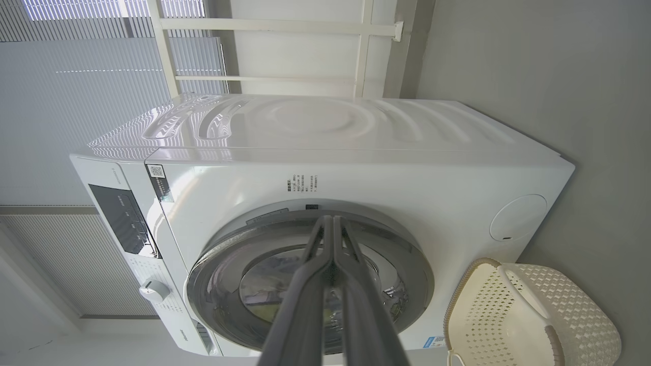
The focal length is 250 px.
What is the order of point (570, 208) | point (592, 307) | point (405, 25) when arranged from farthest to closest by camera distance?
point (405, 25) > point (570, 208) > point (592, 307)

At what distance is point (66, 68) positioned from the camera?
900 mm

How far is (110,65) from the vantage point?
34.28 inches

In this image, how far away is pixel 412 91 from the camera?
95.4 centimetres

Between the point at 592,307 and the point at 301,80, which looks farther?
the point at 301,80

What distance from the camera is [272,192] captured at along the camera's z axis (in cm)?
36.0

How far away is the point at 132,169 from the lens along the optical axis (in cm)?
32.4

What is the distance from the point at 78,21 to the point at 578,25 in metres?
1.415

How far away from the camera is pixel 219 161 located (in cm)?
33.2

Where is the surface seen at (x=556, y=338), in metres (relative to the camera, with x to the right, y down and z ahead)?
(0.273, 0.181, 0.277)

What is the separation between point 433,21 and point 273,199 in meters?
0.868

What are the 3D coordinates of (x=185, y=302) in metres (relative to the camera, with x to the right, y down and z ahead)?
(-0.264, 0.223, 0.465)

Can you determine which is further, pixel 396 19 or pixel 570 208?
pixel 396 19

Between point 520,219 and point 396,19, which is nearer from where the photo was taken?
point 520,219

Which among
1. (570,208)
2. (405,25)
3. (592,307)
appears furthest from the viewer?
(405,25)

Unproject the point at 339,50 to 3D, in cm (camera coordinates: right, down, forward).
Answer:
(6.0, -53.7, 98.2)

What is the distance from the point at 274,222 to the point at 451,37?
0.763 m

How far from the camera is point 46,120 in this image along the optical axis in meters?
0.957

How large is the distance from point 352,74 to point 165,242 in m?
0.920

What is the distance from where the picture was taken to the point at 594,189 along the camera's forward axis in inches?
14.18

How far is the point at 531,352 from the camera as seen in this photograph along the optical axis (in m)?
0.475

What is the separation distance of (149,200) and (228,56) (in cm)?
81.5

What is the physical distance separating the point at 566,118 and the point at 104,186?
2.393ft
